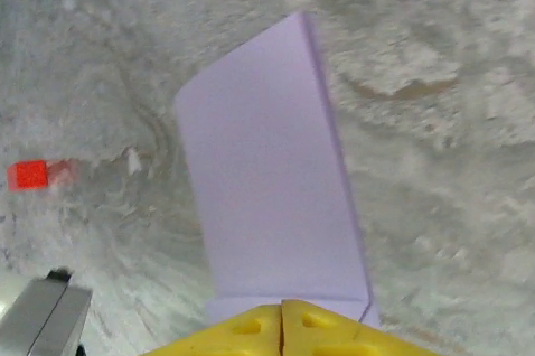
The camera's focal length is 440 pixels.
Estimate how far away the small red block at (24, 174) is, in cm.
46.1
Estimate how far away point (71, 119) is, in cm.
39.6
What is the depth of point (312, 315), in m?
0.08
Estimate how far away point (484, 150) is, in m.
0.11
